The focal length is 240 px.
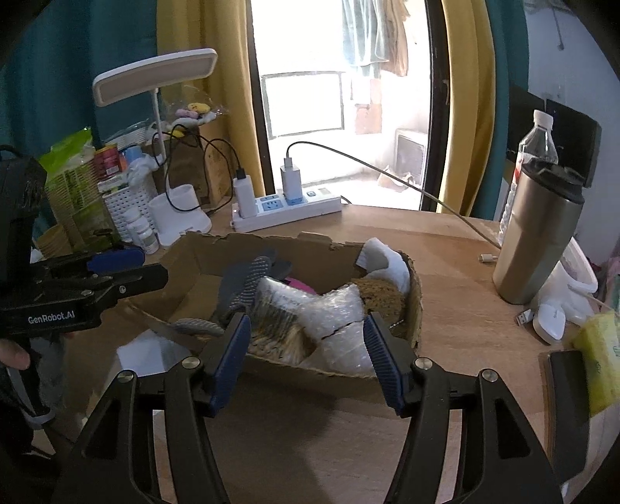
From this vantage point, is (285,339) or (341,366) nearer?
(341,366)

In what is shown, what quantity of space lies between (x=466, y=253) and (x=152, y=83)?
1.552ft

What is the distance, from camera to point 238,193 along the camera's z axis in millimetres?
343

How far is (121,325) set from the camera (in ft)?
0.792

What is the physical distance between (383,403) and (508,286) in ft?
0.662

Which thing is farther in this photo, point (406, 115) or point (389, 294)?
point (406, 115)

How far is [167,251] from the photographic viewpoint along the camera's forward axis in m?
0.246

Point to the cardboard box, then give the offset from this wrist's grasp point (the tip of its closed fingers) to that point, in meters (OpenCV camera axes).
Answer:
(415, 295), offset (0.085, -0.004, 0.043)

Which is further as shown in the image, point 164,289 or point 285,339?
point 164,289

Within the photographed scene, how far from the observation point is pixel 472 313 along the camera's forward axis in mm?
216

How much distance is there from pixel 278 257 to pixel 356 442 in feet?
0.638

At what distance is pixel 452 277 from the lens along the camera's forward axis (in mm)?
263

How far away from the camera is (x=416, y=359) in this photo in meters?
0.076

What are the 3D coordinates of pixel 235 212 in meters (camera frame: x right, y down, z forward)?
(-0.120, -0.070, 0.390)

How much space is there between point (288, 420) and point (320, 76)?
2091 millimetres

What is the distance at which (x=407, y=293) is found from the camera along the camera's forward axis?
186 millimetres

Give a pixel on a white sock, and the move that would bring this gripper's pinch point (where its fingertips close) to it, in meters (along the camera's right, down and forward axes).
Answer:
(388, 264), offset (0.066, -0.028, 0.060)

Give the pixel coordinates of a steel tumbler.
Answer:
[539,240]

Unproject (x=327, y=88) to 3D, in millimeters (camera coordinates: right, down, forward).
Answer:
(173, -1337, 1593)

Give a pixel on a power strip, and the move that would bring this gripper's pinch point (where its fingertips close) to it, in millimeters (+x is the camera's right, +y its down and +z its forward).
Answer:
(287, 213), offset (-32, -102, 261)

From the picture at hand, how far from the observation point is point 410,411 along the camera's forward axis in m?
0.061

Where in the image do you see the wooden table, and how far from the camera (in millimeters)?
(457, 271), 268 millimeters
